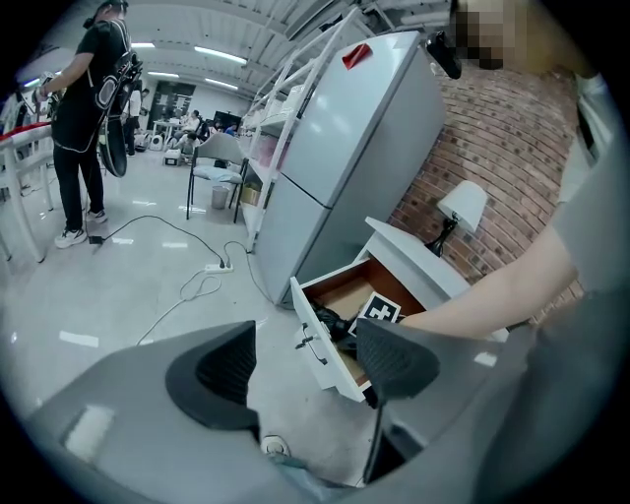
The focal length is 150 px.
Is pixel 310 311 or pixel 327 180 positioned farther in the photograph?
pixel 327 180

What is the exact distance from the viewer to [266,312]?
0.84m

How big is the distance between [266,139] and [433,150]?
136.2 cm

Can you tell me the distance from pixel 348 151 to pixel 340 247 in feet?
1.53

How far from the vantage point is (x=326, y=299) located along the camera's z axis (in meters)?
0.49

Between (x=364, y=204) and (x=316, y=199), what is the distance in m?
0.23

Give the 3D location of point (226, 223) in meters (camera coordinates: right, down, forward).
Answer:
(-0.873, -0.266, 1.368)

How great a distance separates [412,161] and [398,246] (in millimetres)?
623

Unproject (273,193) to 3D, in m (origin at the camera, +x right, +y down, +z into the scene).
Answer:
(-0.255, -0.361, 0.892)

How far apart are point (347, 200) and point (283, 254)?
1.401ft

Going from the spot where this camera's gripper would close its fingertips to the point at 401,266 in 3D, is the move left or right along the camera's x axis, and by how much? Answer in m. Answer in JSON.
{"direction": "right", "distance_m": 0.234}

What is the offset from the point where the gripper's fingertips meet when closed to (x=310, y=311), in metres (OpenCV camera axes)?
(-0.014, 0.080, 0.198)

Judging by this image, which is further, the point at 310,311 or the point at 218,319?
the point at 218,319

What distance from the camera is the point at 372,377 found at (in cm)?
7.3

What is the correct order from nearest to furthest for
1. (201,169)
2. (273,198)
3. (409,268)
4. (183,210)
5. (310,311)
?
(310,311) → (409,268) → (273,198) → (201,169) → (183,210)

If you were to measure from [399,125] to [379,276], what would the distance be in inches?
23.50

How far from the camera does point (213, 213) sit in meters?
1.42

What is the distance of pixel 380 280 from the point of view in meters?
0.51

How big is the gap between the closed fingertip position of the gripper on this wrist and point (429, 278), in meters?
0.34

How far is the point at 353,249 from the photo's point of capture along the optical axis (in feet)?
2.85

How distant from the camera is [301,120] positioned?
0.66 m

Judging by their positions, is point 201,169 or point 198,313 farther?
point 201,169

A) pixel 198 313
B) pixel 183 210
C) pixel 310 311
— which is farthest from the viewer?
pixel 183 210

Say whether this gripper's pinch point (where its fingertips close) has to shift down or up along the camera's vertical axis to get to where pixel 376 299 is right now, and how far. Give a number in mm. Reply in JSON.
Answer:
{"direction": "down", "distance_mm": 50}

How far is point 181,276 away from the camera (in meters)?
0.74

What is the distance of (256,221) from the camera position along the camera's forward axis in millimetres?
1057

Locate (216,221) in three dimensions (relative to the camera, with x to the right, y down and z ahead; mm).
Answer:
(-970, -282, 1316)
